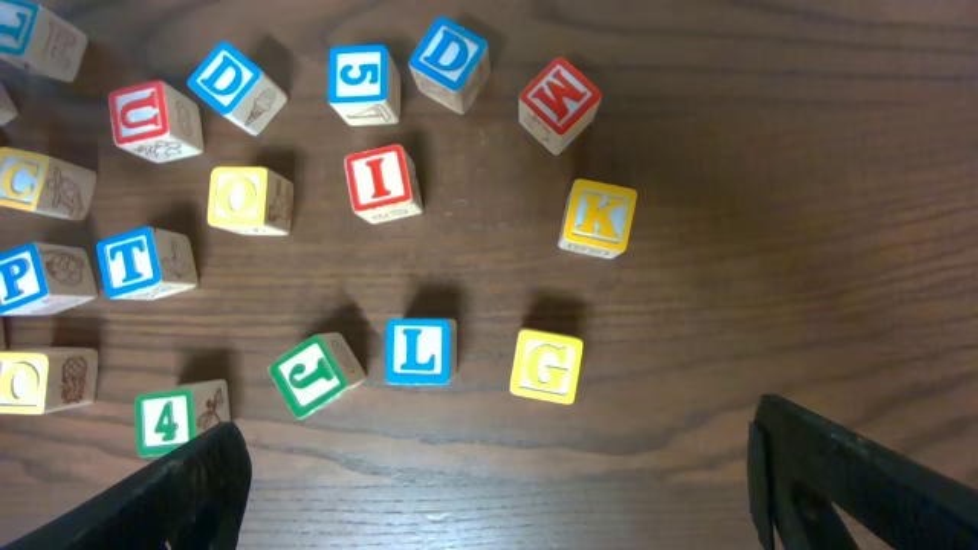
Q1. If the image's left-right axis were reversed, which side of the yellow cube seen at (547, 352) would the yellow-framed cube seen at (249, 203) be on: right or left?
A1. right

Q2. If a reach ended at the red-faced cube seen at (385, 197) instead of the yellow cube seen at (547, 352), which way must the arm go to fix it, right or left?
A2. right

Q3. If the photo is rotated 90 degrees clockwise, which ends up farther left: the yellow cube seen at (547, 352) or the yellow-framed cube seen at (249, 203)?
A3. the yellow cube

